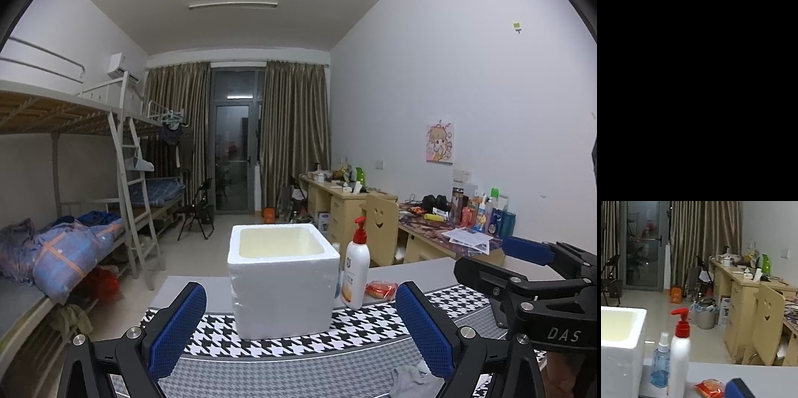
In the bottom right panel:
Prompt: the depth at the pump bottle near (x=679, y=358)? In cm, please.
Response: About 39.7 centimeters

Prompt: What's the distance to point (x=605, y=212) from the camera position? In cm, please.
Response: About 339.7 centimeters

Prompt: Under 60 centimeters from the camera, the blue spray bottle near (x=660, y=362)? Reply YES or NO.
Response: YES

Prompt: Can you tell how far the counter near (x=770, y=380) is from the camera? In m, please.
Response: About 0.551 meters

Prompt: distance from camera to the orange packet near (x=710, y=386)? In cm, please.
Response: About 46.8 centimeters

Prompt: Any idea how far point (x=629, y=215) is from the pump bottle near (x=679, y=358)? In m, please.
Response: About 3.827 meters

